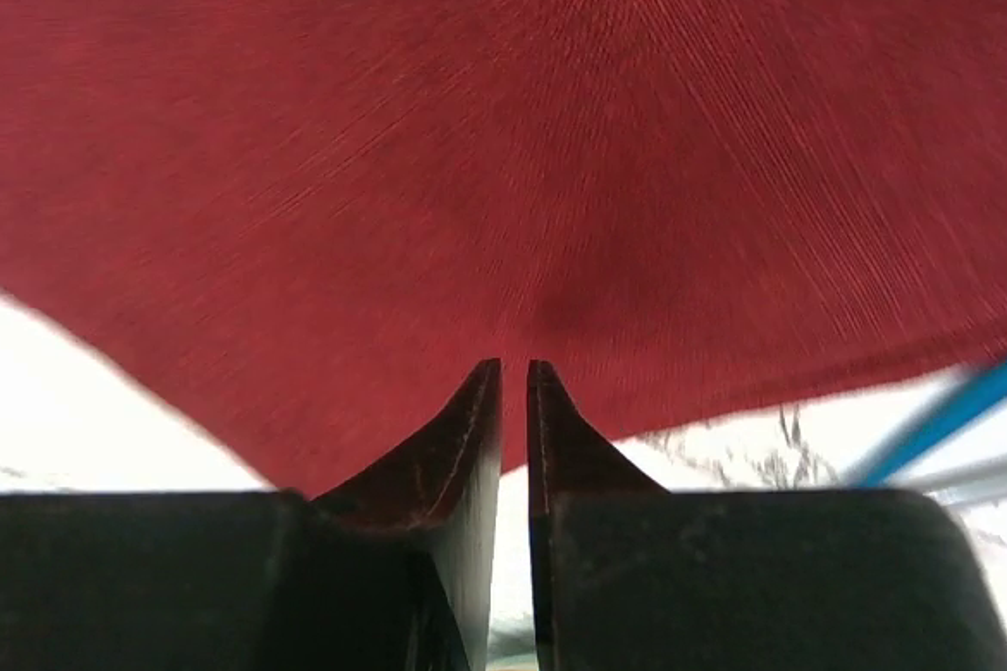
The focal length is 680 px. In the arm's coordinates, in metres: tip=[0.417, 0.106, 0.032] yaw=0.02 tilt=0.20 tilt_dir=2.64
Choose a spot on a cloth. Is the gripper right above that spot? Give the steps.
Cloth: pixel (715, 141)
Spot straight below the gripper: (528, 317)
Error right in the picture ≈ 0.034 m
Error up in the picture ≈ 0.052 m
Picture right, in the arm's axes = (cos(yaw), sin(yaw)) = (cos(0.02), sin(0.02)) = (1.000, 0.020)
Picture up, in the arm's axes = (-sin(yaw), cos(yaw)) = (-0.020, 1.000)
Move = error right × picture right + error up × picture up = 0.034 × (1.000, 0.020) + 0.052 × (-0.020, 1.000) = (0.033, 0.053) m
Target = tip + move = (0.417, 0.106) + (0.033, 0.053) = (0.450, 0.159) m
Length of the move = √(0.033² + 0.053²) = 0.062 m
Lined up (within 0.02 m)? 0.062 ≥ 0.02, so no
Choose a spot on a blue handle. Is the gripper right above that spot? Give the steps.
Blue handle: pixel (956, 410)
Spot straight below the gripper: (528, 317)
Error right in the picture ≈ 0.102 m
Error up in the picture ≈ -0.014 m
Picture right, in the arm's axes = (cos(yaw), sin(yaw)) = (cos(0.02), sin(0.02)) = (1.000, 0.020)
Picture up, in the arm's axes = (-sin(yaw), cos(yaw)) = (-0.020, 1.000)
Move = error right × picture right + error up × picture up = 0.102 × (1.000, 0.020) + (-0.014) × (-0.020, 1.000) = (0.102, -0.012) m
Target = tip + move = (0.417, 0.106) + (0.102, -0.012) = (0.519, 0.094) m
Length of the move = √(0.102² + (-0.012)²) = 0.103 m
Lined up (within 0.02 m)? 0.103 ≥ 0.02, so no
